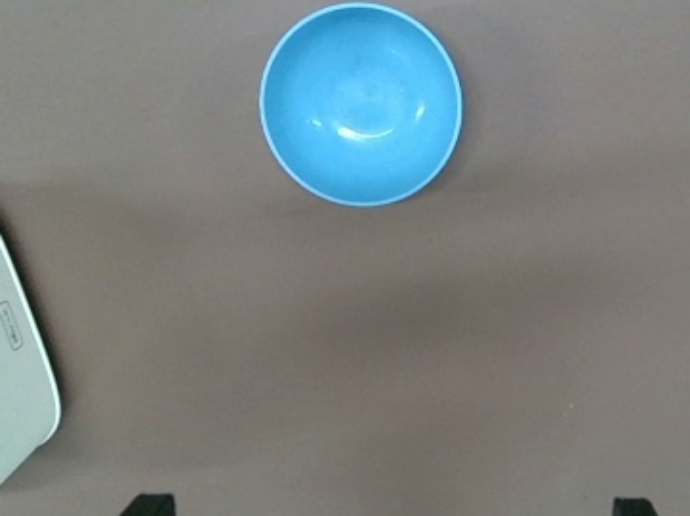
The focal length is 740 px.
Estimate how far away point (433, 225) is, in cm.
56.6
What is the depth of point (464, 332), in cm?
59.1
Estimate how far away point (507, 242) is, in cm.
57.0
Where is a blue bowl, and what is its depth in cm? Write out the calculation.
Position in the image: (359, 88)
Endpoints: (260, 104), (460, 104)
Size in the image = 460 − 260 = 200 px
True size ≈ 13.4 cm
Distance = focal length × true size ÷ size in the image = 740 × 13.4 ÷ 200 = 49.6 cm
